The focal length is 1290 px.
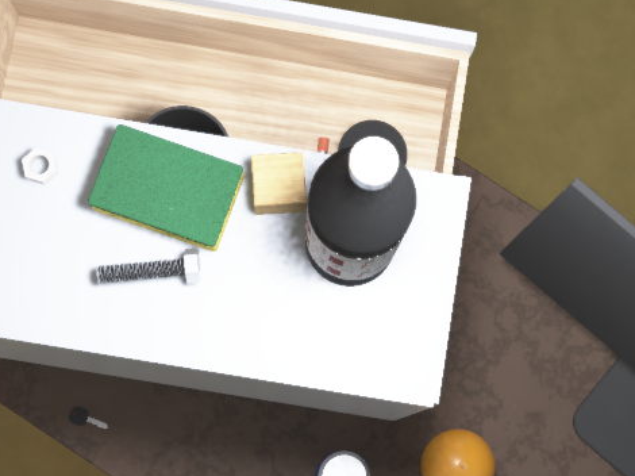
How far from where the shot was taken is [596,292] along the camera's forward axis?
1.24 meters

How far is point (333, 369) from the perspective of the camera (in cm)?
106.7

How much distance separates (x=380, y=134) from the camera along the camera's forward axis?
3.976 feet

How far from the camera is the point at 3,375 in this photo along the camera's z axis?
1453 mm

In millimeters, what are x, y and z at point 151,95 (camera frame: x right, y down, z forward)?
(-157, -136, 1233)

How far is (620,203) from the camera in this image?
2407 millimetres

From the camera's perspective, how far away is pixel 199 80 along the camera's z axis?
123.6 centimetres

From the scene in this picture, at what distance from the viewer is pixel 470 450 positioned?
54.31 inches

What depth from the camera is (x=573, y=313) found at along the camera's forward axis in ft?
4.48

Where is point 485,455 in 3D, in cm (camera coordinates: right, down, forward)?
(18.2, 23.4, 138.6)

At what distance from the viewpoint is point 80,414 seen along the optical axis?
1444 mm
